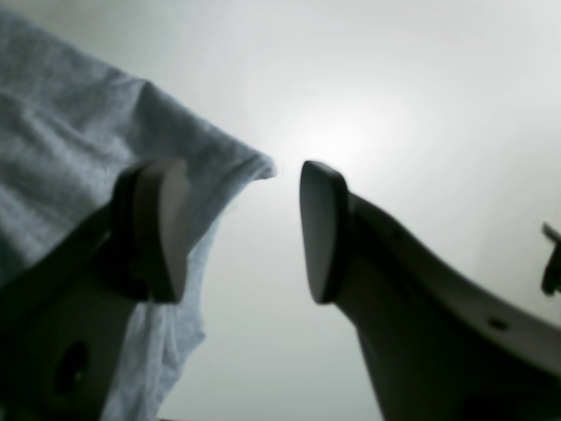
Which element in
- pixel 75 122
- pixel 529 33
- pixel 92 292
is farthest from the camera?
pixel 529 33

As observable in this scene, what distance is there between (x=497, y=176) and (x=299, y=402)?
0.345m

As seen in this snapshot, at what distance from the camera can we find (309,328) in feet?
0.930

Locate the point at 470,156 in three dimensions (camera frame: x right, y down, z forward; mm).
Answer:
(212, -61, 399)

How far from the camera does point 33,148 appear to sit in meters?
0.170

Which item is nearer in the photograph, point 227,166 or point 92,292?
point 92,292

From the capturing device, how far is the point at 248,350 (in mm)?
253

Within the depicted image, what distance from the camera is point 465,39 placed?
1.319ft

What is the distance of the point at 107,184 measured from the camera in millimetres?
190

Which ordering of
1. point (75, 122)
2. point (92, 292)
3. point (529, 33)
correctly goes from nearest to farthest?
point (92, 292) < point (75, 122) < point (529, 33)

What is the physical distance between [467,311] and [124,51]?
235 mm

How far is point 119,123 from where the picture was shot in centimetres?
20.0

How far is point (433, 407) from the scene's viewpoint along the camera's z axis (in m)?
0.063

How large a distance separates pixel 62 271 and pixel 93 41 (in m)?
0.196

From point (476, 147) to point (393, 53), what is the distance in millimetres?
154

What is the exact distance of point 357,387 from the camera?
0.314 m

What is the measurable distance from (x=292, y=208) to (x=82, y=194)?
0.507ft

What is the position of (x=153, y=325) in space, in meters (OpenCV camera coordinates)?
(-0.080, 0.072, 0.202)

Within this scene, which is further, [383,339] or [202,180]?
[202,180]

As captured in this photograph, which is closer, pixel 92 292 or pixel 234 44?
pixel 92 292

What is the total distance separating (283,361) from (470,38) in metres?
0.409

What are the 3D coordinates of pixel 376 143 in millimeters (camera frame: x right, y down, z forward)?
(88, -63, 323)

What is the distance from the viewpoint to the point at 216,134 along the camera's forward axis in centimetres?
21.6
